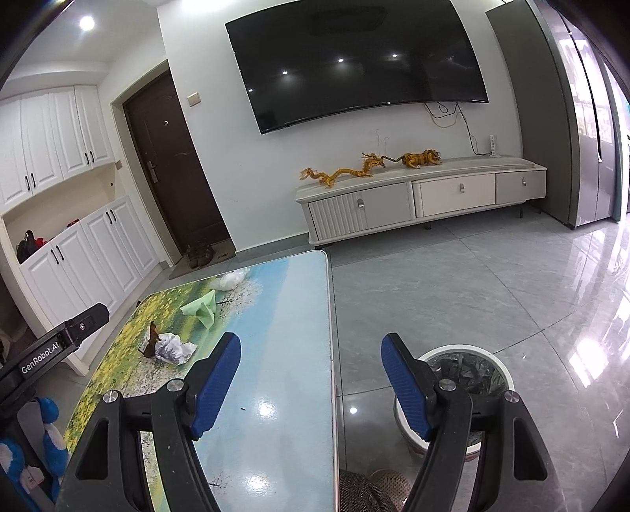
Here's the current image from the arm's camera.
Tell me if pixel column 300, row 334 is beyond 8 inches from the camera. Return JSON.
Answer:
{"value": true}
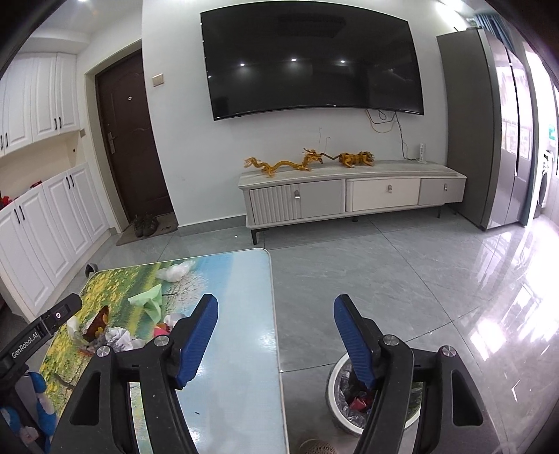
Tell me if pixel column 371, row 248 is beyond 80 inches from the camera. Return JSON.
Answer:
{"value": false}
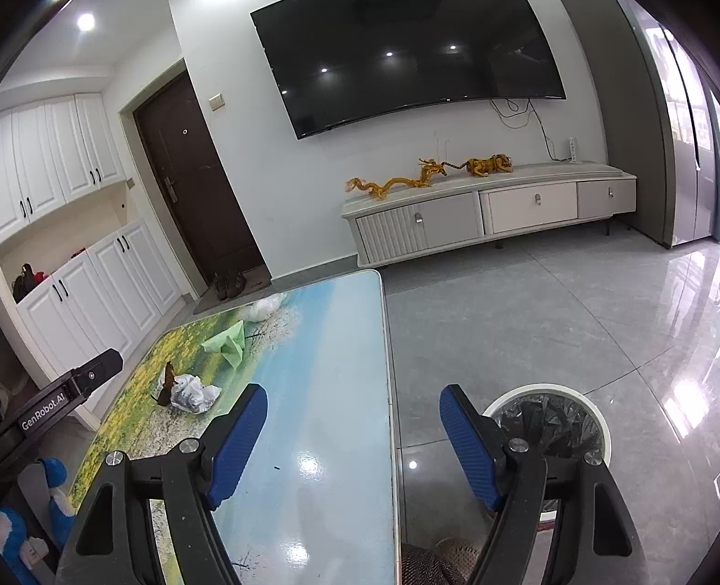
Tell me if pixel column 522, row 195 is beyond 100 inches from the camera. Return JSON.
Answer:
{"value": false}
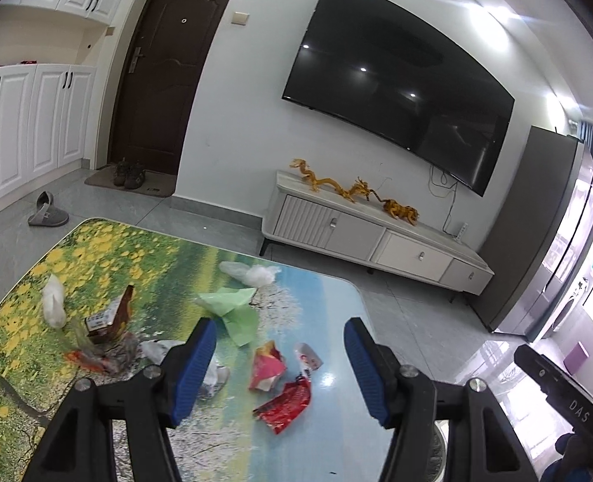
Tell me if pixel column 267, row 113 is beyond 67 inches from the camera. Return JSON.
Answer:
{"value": false}
